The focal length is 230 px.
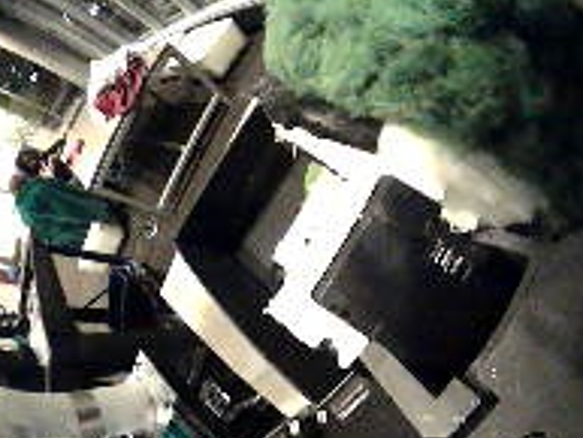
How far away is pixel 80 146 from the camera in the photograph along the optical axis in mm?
1229

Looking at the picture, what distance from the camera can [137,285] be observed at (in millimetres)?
1073

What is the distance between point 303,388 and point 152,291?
3.858 ft

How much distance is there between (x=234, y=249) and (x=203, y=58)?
1738 mm

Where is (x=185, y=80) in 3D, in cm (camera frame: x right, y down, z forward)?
(-106.3, -151.5, 204.0)

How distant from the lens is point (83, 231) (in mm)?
1395

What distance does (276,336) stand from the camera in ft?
0.772

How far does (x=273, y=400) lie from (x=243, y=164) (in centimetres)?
37.4

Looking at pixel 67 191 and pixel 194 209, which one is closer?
pixel 194 209

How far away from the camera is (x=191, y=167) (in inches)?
60.96

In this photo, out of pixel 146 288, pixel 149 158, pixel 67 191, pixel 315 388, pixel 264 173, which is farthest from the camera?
pixel 149 158

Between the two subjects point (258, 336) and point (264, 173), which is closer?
point (258, 336)

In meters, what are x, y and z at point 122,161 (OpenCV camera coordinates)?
(-1.877, -0.691, 2.095)

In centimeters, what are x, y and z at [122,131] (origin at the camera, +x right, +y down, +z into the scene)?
(-88.3, -49.5, 96.8)

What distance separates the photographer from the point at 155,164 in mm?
1791

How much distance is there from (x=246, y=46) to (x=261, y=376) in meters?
2.274

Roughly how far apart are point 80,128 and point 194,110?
1.184m

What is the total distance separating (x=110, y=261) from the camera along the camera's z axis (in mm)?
1023

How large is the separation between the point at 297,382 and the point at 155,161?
2.150 meters

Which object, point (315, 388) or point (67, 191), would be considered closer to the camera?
point (315, 388)

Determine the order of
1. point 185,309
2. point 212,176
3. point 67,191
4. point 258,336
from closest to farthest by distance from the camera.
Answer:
point 258,336, point 212,176, point 185,309, point 67,191

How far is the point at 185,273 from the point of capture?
43.9cm

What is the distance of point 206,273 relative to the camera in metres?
0.272
